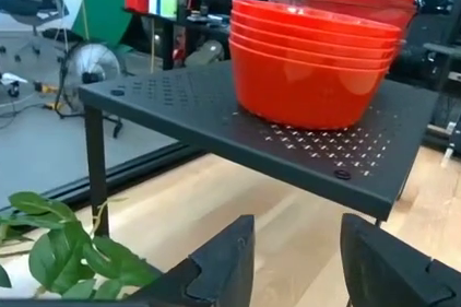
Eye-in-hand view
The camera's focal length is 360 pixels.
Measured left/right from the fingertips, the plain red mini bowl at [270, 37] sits 9 mm to the left.
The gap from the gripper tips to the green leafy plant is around 153 mm.
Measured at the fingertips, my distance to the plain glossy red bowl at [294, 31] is 142 mm.
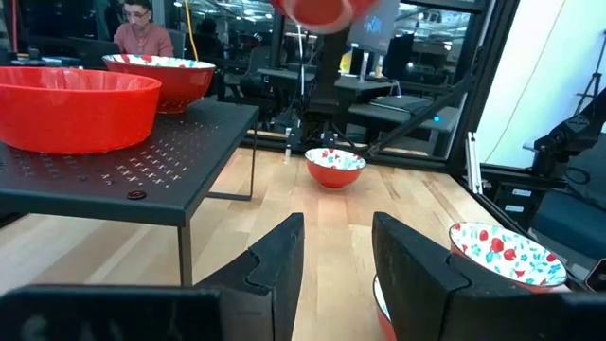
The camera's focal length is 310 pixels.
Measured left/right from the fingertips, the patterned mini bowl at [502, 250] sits 221 mm to the right.
